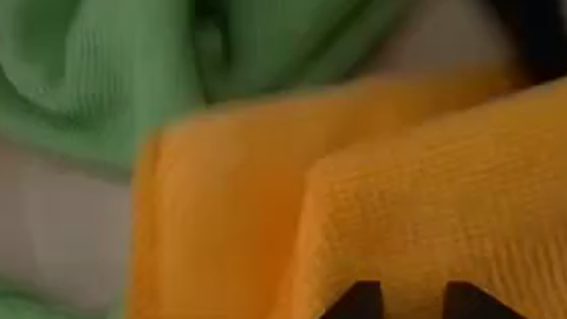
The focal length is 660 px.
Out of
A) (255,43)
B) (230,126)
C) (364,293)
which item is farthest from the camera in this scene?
(255,43)

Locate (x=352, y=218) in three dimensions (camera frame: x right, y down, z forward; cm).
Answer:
(1.1, 0.9, 10.3)

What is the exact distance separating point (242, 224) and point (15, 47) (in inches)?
4.97

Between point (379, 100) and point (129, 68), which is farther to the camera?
point (129, 68)

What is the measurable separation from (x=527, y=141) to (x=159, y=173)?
61 mm

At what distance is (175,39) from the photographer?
181mm

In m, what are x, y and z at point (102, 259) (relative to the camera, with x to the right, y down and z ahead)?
(-0.052, 0.029, 0.199)

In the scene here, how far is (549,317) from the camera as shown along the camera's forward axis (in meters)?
0.101

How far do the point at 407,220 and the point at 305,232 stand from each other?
0.017 m

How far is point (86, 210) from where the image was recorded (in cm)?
20.7

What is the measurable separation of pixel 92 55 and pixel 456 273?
13.2 centimetres

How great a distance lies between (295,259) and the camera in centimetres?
11.1

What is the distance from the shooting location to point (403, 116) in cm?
11.1

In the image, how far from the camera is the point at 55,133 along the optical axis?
20.9 centimetres

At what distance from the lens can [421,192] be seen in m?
0.103

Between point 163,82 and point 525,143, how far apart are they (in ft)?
0.357

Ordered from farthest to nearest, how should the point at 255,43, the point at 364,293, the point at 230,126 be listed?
the point at 255,43
the point at 230,126
the point at 364,293

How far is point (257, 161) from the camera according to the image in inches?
4.50

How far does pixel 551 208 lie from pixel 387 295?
0.030 m

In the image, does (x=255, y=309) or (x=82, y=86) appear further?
(x=82, y=86)

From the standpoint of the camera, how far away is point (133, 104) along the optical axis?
0.192 meters

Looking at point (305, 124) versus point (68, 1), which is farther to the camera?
point (68, 1)

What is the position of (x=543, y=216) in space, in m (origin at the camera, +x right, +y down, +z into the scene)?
(0.042, 0.009, 0.101)
